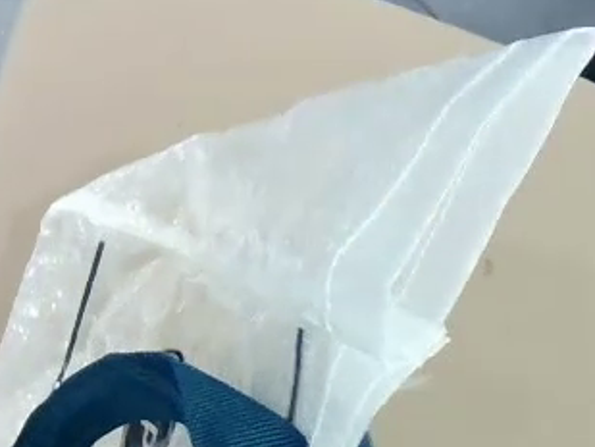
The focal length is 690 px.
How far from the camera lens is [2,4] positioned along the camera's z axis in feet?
4.742

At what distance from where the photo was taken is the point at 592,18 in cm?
183.2

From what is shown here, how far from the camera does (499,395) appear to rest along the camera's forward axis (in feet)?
1.664

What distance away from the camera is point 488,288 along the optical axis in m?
0.523

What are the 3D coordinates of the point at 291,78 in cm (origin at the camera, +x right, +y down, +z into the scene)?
(-0.5, -10.9, 51.3)

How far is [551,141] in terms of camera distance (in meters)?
0.568

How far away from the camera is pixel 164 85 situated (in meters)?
0.484

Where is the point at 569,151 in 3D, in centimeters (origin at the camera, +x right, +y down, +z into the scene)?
(23.3, -6.9, 57.3)

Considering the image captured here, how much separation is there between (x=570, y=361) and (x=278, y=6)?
0.367 m

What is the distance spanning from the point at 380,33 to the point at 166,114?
7.20 inches

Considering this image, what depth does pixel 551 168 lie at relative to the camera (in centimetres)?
56.3

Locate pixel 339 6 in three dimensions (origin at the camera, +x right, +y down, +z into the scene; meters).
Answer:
(0.031, -0.173, 0.537)

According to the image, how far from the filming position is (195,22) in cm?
50.1

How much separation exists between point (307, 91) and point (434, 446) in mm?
280

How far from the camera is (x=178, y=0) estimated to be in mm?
500

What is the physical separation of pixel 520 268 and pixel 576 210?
81 millimetres
